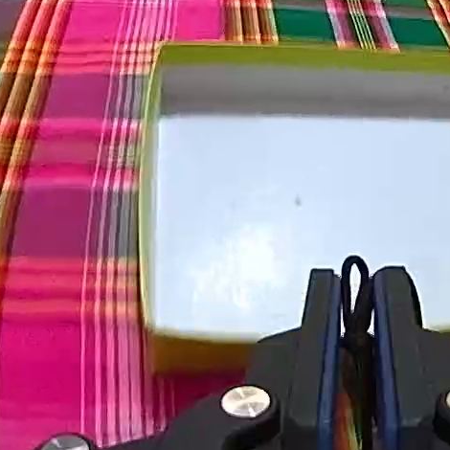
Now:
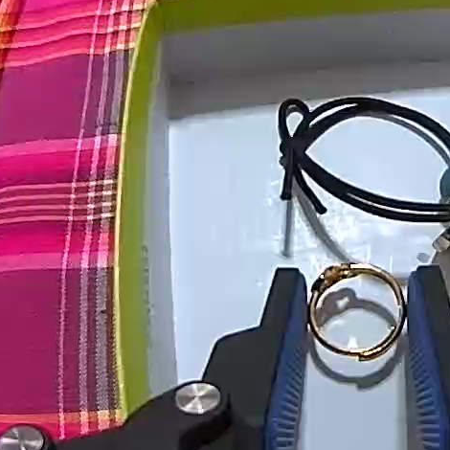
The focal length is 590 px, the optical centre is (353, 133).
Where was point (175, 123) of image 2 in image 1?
[163, 119]
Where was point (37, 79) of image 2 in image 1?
[74, 87]
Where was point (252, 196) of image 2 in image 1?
[205, 162]
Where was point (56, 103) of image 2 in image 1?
[88, 99]
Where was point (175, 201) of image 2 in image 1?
[161, 160]
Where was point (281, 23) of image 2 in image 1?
[232, 68]
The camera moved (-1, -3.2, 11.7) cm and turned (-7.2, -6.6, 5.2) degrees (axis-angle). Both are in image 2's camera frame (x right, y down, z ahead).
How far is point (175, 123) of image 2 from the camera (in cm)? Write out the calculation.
Same point in image 1: (163, 119)
Lens distortion: too large to triangulate
Depth ~ 16.4 cm
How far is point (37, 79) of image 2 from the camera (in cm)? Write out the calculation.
Same point in image 1: (74, 87)
Lens distortion: too large to triangulate
Depth ~ 17.0 cm
